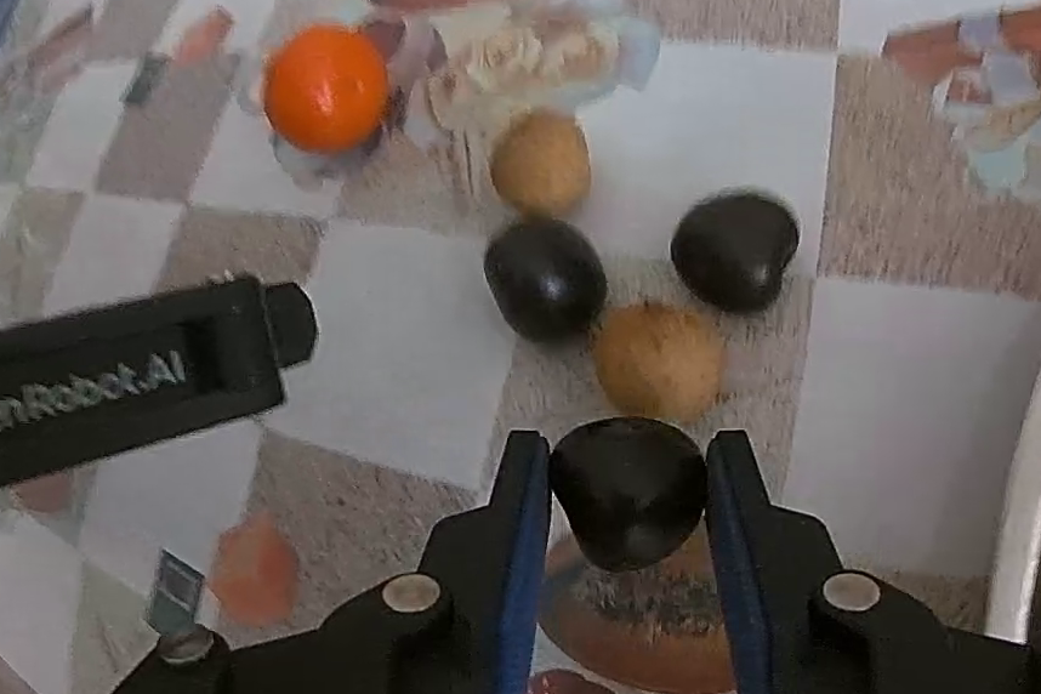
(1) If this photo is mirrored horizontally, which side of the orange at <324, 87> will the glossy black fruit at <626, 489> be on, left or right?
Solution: left
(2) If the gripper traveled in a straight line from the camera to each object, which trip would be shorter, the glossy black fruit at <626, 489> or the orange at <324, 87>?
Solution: the glossy black fruit
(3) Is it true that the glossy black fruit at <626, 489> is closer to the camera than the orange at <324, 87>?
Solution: yes
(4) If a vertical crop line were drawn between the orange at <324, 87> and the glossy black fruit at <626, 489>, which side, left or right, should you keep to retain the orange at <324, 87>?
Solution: left
